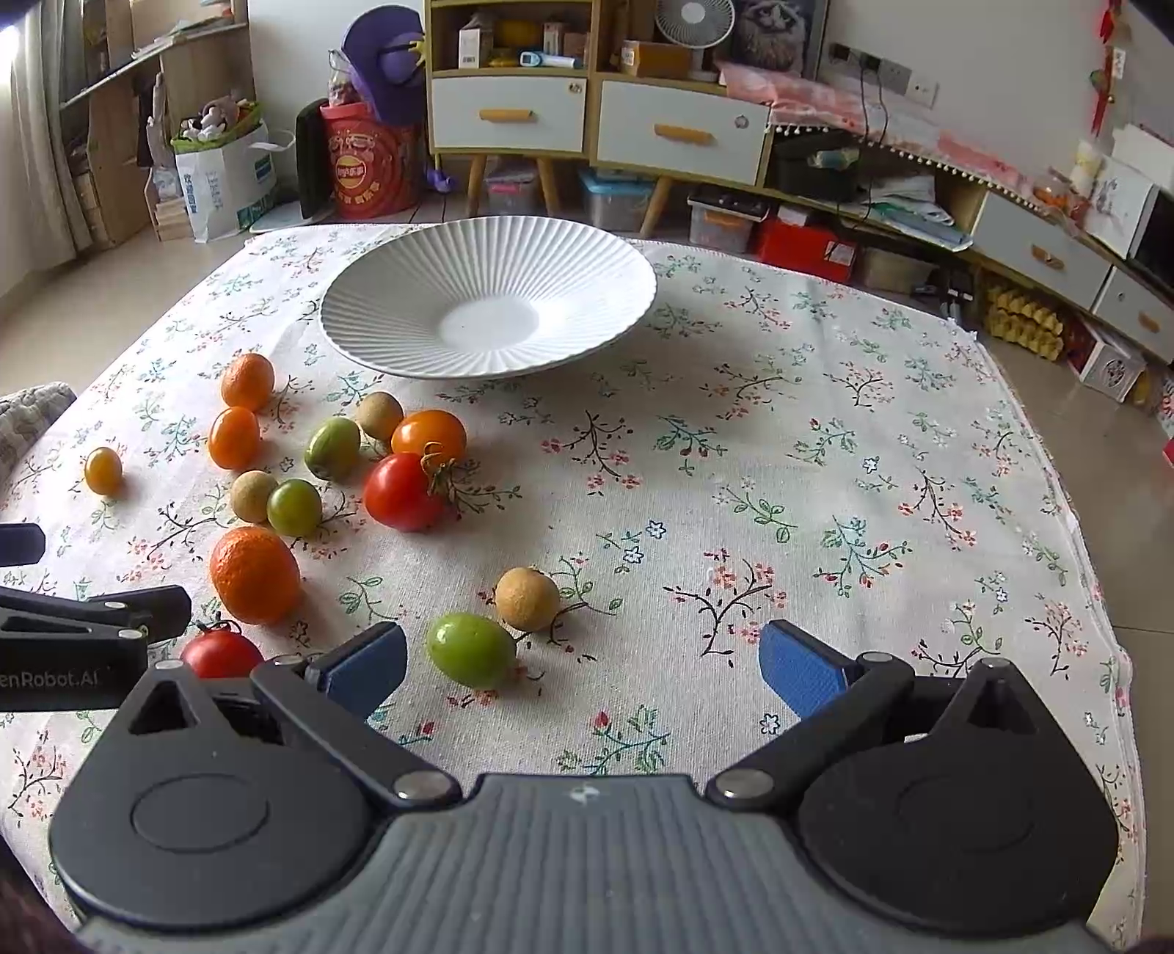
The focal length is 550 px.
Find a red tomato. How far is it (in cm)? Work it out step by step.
Position in the image: (397, 498)
Opposite edges: (381, 461), (421, 530)
Apparent size = √((421 − 381)² + (530 − 461)²) = 80 px
True size ≈ 3.5 cm
Depth = focal length × true size / apparent size = 550 × 3.5 / 80 = 24.1 cm
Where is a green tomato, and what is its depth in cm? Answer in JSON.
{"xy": [470, 647], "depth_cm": 18.7}
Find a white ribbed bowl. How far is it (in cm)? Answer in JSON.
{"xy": [499, 296], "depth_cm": 35.8}
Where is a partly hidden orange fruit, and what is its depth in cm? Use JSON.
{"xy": [254, 574], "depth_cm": 18.4}
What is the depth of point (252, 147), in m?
1.099
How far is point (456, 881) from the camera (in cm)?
4.0
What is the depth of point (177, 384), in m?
0.309
